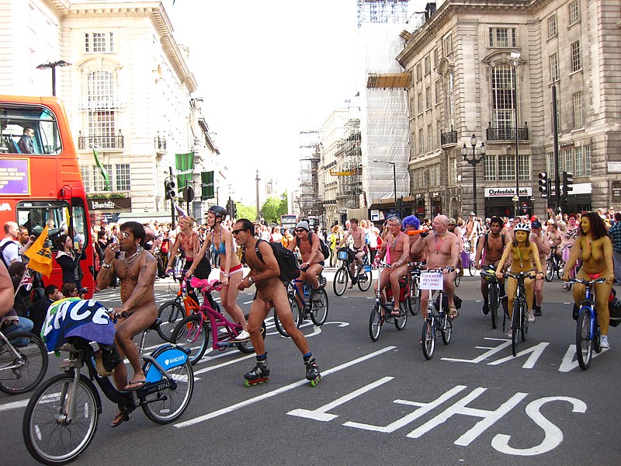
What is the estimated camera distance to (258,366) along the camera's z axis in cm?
710

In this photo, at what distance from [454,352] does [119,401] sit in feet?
16.2

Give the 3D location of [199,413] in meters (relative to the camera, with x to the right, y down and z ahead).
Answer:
(-1.06, 1.72, 6.05)

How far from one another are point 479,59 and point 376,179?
17743 millimetres

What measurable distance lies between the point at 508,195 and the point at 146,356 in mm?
43512

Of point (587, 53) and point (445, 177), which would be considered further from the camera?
point (445, 177)

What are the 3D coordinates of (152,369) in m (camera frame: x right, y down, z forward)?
(-1.39, 1.20, 5.57)

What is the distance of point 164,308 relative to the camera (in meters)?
10.1

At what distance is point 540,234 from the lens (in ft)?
39.9

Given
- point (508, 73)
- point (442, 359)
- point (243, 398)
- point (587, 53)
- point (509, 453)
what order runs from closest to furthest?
point (509, 453) → point (243, 398) → point (442, 359) → point (587, 53) → point (508, 73)

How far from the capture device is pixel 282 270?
24.0 feet

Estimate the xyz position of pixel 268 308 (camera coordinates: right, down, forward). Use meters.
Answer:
(-0.48, 0.88, 7.35)

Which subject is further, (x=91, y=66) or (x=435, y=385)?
(x=91, y=66)

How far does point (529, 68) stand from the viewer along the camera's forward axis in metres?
46.0

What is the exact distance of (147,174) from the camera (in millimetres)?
44469

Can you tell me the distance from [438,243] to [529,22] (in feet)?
137

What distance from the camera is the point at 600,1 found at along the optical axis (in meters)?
37.2

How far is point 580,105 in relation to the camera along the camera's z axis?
1597 inches

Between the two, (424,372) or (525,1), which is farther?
(525,1)

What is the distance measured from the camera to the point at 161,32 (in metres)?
48.8

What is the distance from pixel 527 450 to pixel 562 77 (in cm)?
4205

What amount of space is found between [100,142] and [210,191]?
70.3 ft

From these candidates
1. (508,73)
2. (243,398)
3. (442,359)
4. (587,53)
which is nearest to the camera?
(243,398)
